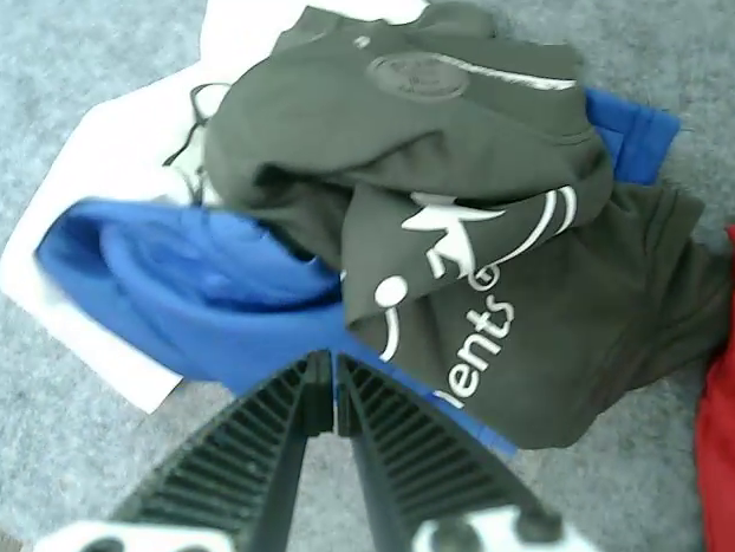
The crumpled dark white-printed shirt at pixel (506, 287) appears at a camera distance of 0.217 m.
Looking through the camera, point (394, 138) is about 0.176 m away.
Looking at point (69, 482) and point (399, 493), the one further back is point (69, 482).
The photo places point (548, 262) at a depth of 0.215 m.
